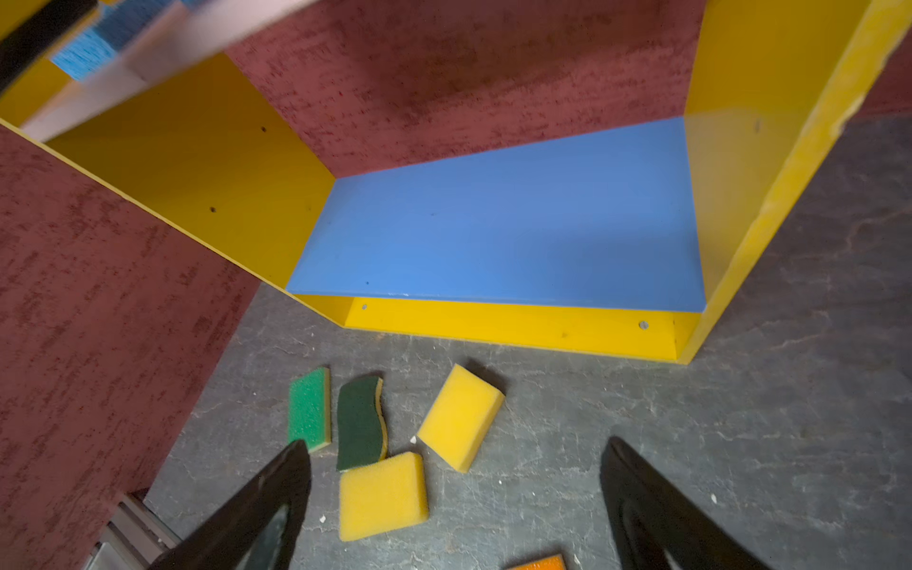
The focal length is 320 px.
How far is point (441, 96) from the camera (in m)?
0.557
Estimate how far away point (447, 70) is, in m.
0.512
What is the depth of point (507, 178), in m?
0.385
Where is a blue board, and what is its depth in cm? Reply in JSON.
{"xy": [562, 222], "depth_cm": 32.7}
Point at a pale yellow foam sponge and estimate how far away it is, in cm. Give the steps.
Position in the image: (467, 404)
Endpoints: (433, 404), (486, 433)
Span in pixels = √((486 − 433)² + (433 − 404)²) = 60 px
Actual span ≈ 7.3 cm
Distance from the camera = focal length × actual span / span in pixels = 320 × 7.3 / 60 = 38.9 cm
